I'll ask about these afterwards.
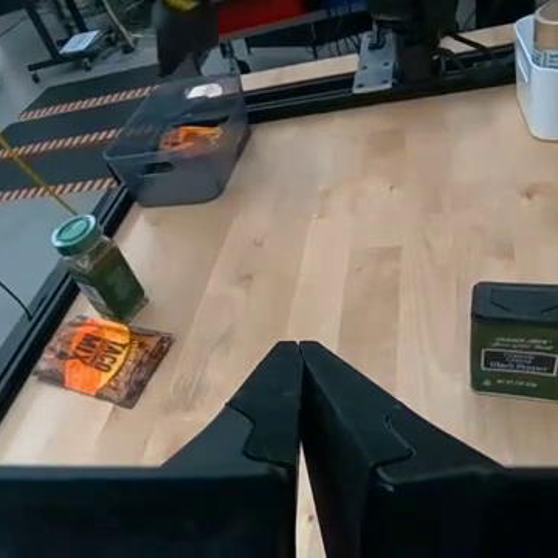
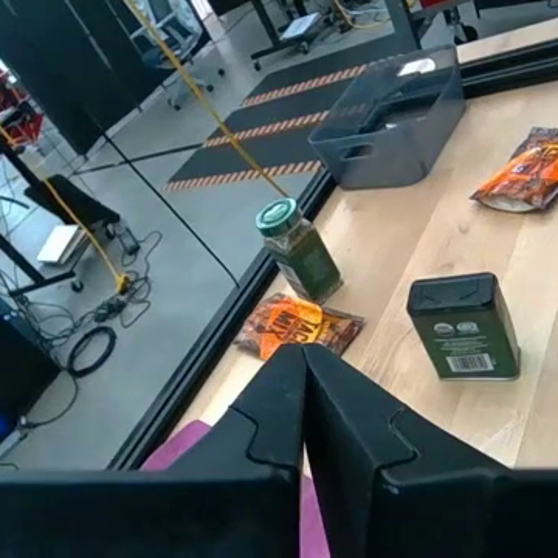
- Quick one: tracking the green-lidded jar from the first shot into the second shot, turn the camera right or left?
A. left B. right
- B
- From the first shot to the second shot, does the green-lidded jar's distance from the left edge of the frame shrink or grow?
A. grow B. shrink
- A
